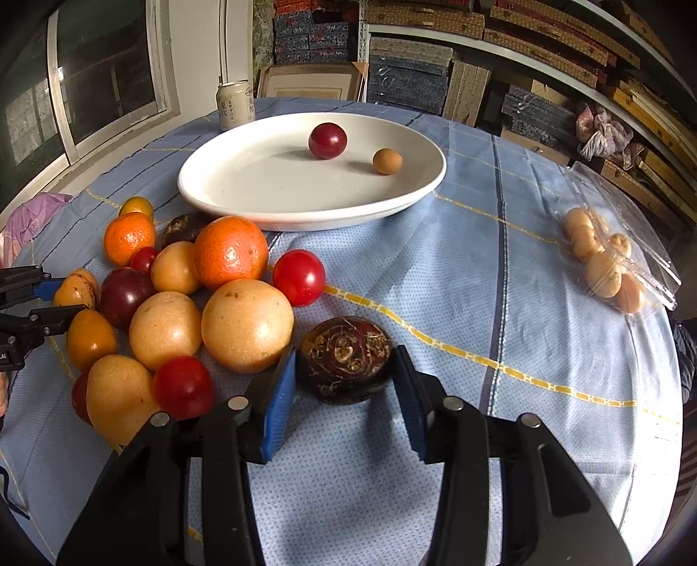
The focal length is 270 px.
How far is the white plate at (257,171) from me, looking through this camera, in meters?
Close to 0.254 meters.
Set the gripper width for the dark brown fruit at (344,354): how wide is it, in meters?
Around 0.038 meters, I'd say.
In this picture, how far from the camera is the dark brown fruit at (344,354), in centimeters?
It's 10.8 centimeters away.
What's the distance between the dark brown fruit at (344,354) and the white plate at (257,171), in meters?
0.228 meters or so.
